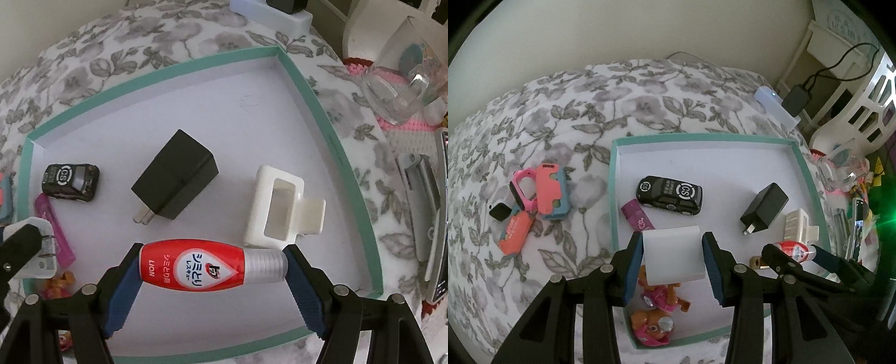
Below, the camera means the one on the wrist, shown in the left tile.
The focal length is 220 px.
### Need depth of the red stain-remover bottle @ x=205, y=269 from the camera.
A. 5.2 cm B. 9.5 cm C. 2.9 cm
B

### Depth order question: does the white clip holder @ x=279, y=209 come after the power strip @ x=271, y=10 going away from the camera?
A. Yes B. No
B

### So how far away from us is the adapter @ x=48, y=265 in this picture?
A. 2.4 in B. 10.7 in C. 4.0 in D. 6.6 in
C

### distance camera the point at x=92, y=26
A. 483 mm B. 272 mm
B

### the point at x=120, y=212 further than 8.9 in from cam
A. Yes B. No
B

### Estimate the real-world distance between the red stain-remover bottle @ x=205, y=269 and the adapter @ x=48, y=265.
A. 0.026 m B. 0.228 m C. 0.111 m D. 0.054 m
C

